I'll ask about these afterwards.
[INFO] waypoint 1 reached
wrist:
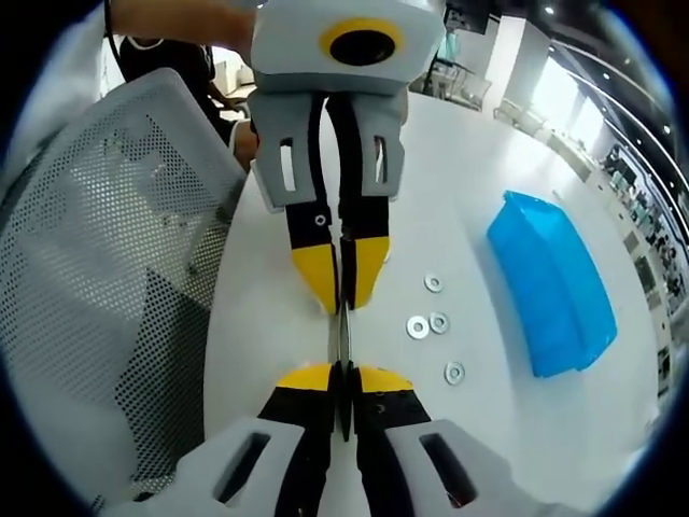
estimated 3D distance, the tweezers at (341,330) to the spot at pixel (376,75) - 0.14 metres
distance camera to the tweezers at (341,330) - 0.14 metres
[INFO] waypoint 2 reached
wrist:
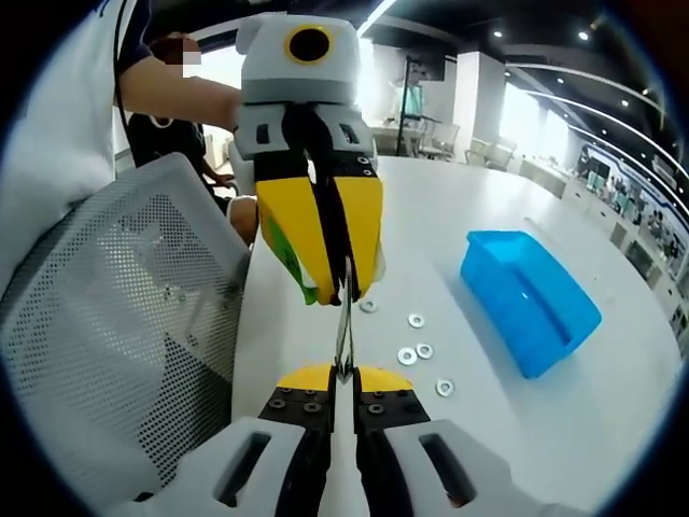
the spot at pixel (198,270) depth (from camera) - 0.20 metres
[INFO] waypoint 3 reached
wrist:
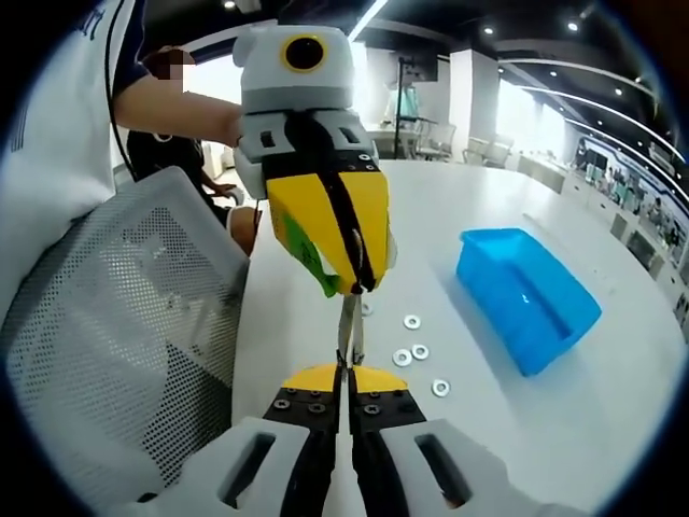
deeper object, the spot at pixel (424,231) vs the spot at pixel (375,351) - the spot at pixel (424,231)
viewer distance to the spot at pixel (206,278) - 0.21 metres
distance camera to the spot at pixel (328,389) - 0.08 metres
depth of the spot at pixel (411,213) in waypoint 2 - 0.37 metres
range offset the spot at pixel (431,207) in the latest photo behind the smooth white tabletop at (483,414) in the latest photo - 0.29 metres
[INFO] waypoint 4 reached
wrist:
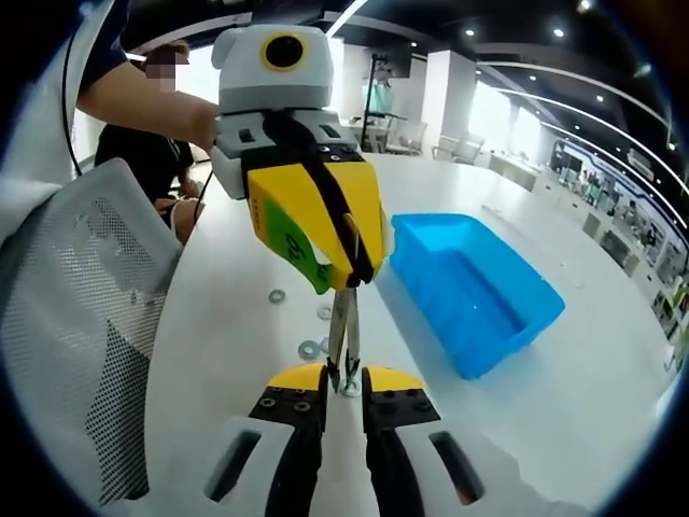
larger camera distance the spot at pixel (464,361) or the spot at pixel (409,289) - the spot at pixel (409,289)
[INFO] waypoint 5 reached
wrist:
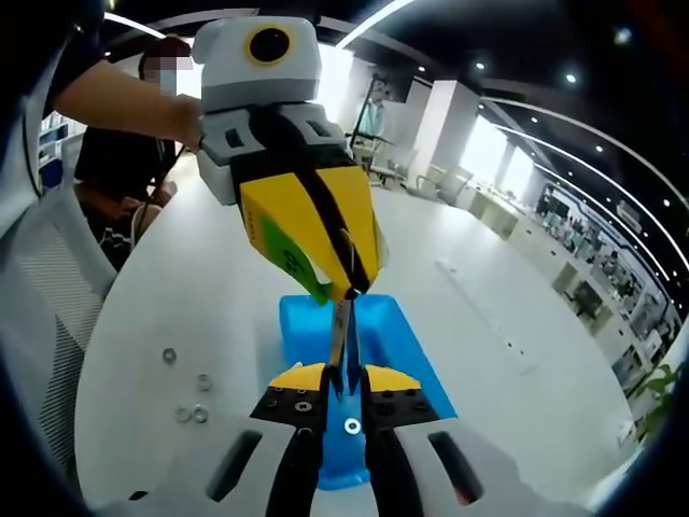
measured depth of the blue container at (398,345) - 0.22 metres
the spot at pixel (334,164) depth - 0.09 metres
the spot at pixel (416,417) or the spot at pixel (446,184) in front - the spot at pixel (416,417)
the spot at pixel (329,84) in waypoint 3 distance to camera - 0.11 metres
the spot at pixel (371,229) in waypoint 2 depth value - 0.08 metres
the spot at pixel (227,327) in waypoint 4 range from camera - 0.16 metres
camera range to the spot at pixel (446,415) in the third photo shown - 0.13 metres
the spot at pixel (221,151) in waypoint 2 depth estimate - 3.14 metres
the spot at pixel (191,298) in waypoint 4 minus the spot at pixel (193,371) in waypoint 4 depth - 0.05 metres
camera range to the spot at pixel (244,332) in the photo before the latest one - 0.16 metres
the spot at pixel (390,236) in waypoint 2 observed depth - 0.31 metres
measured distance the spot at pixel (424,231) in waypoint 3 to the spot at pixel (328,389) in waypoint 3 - 0.30 metres
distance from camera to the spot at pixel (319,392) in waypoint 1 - 0.08 metres
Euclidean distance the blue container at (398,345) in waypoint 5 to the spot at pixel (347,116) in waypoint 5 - 3.76 metres
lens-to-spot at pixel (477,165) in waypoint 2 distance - 2.19 metres
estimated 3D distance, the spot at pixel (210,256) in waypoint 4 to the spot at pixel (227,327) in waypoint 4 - 0.11 metres
